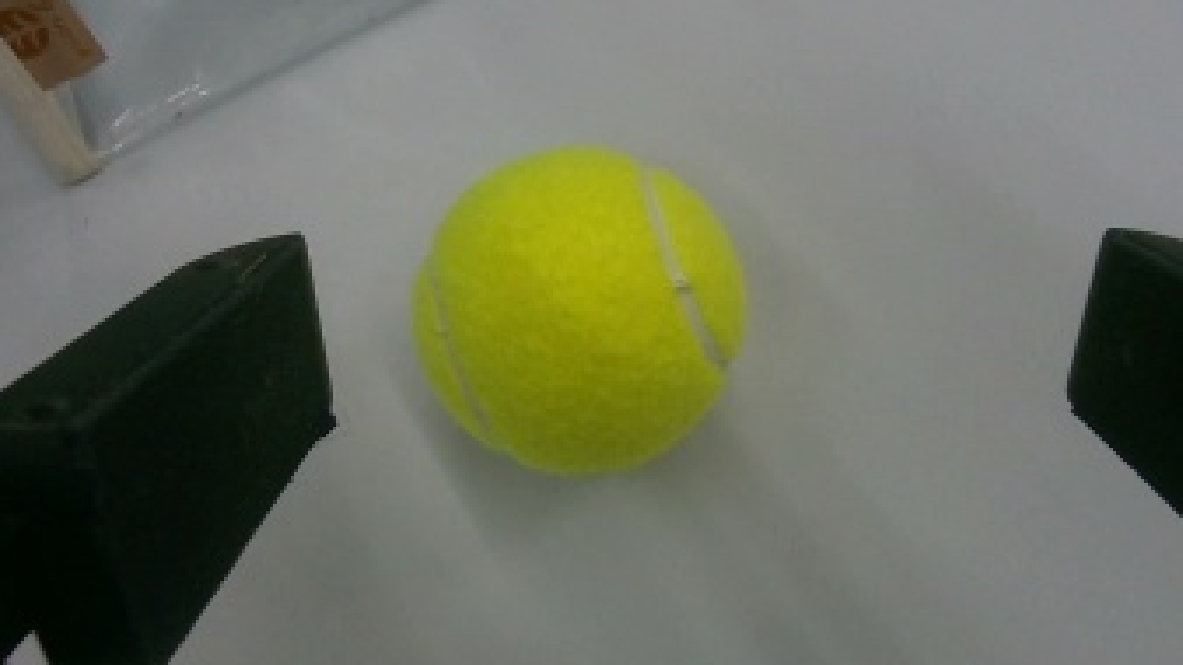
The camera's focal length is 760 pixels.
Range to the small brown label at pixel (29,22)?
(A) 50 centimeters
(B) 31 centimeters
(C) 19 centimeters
C
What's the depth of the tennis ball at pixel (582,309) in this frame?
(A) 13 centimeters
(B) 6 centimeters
A
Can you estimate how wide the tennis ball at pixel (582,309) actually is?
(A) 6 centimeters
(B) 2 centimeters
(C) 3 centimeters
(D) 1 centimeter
A
